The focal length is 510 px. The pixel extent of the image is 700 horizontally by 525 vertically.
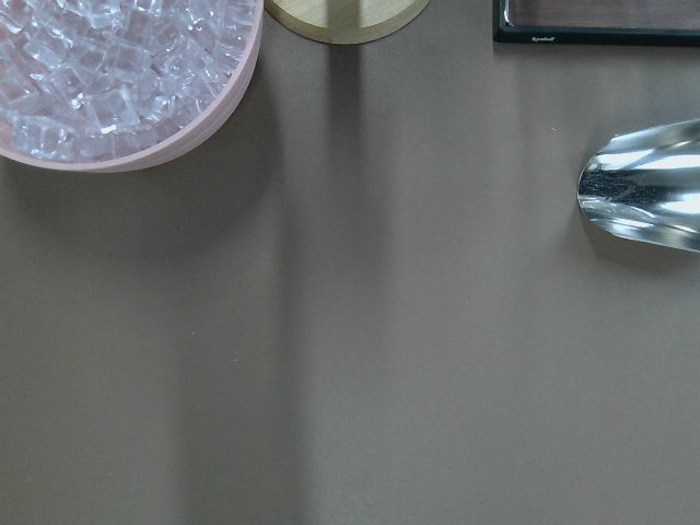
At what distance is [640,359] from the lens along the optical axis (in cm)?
35.9

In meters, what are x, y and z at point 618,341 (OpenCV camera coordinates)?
(0.190, 0.058, 0.360)

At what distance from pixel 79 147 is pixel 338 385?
0.737 feet

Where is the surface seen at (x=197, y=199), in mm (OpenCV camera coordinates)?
(-112, -44, 367)

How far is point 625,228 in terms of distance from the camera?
13.77 inches

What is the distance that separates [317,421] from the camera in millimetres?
357

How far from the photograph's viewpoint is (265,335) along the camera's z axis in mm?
361

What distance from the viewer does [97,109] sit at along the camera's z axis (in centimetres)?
30.9

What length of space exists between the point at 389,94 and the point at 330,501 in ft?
0.965

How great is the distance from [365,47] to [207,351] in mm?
250

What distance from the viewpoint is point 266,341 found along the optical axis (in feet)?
1.182

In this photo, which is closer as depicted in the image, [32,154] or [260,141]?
[32,154]

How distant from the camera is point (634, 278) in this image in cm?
36.3

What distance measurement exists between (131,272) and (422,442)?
0.787 feet

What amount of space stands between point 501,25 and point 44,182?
13.78 inches

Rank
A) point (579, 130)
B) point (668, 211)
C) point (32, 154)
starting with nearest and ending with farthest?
point (32, 154), point (668, 211), point (579, 130)

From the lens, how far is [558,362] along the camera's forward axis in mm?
359

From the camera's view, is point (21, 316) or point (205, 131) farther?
point (21, 316)

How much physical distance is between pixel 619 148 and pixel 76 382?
415 millimetres

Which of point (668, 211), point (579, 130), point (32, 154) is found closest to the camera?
point (32, 154)

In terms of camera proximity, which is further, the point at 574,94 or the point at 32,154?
the point at 574,94

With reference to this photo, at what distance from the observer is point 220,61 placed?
0.302m

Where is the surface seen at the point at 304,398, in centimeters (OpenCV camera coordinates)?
(-3.3, 9.8, 35.8)
